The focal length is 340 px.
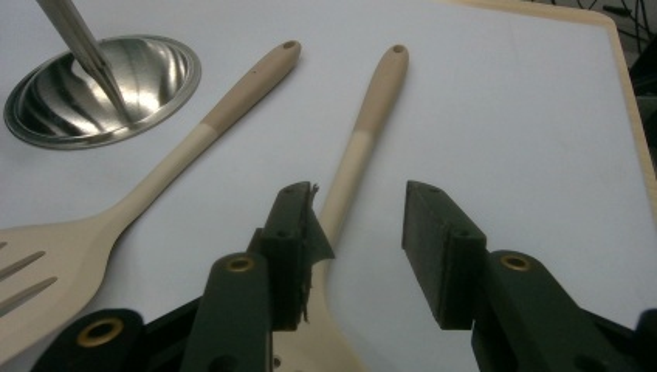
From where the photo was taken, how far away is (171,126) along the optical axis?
24.7 centimetres

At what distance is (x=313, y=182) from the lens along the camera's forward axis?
21.4 centimetres

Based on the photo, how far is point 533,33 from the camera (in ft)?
1.00

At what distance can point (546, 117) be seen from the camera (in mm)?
243

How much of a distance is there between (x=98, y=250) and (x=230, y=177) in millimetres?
81

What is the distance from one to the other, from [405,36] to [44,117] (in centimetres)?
30.1

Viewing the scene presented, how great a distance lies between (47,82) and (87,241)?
173 mm

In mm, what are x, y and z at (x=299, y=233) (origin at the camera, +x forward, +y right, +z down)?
(77, -6, 11)

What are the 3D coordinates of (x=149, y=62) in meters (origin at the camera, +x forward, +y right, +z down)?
(0.285, -0.152, -0.104)

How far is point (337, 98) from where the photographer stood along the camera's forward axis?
0.26 metres

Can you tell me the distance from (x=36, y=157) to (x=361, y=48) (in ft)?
0.86

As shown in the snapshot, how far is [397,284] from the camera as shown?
17.4cm

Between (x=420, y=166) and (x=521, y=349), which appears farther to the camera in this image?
(x=420, y=166)

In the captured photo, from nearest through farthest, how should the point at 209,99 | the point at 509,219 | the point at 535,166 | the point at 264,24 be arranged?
the point at 509,219 < the point at 535,166 < the point at 209,99 < the point at 264,24

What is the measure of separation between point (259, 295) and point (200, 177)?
17.3 cm

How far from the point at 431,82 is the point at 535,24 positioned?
141 mm

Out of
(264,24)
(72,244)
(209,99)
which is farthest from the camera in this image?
(264,24)

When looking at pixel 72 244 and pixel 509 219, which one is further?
pixel 509 219

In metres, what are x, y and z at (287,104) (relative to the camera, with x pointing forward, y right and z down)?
(0.257, -0.031, -0.062)

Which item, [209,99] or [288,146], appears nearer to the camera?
[288,146]

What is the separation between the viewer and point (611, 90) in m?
0.26

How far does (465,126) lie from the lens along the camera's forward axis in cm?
24.0

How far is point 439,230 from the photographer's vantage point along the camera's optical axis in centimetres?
7.5
